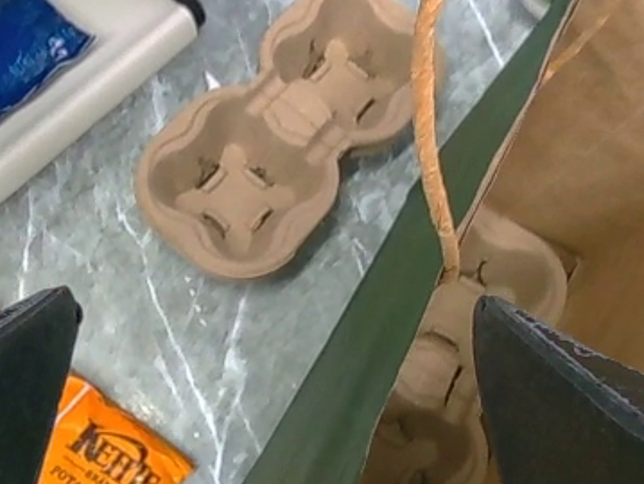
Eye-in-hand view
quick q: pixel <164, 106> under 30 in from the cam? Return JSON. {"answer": true}
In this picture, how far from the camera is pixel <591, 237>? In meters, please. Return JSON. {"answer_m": 0.40}
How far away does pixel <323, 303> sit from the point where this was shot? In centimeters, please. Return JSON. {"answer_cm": 45}
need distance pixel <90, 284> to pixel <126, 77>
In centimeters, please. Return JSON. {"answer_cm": 14}
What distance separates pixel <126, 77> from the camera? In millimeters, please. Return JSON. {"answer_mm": 451}
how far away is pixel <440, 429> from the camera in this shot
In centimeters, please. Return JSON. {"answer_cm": 40}
